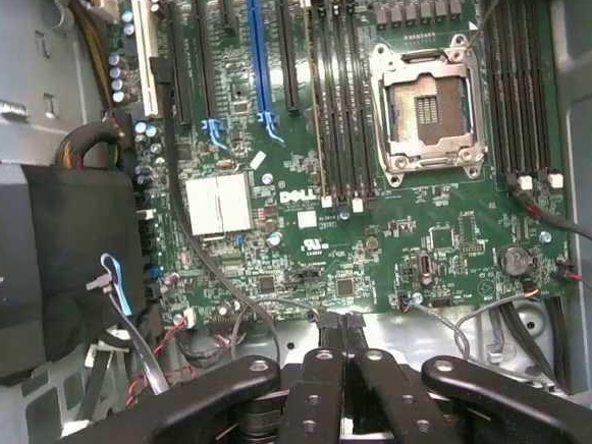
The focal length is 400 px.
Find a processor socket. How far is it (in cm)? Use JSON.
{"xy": [426, 90], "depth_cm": 28.7}
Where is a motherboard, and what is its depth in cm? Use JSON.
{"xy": [360, 118], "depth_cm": 29.0}
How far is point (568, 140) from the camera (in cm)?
27.8
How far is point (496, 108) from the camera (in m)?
0.284
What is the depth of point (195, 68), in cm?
30.1
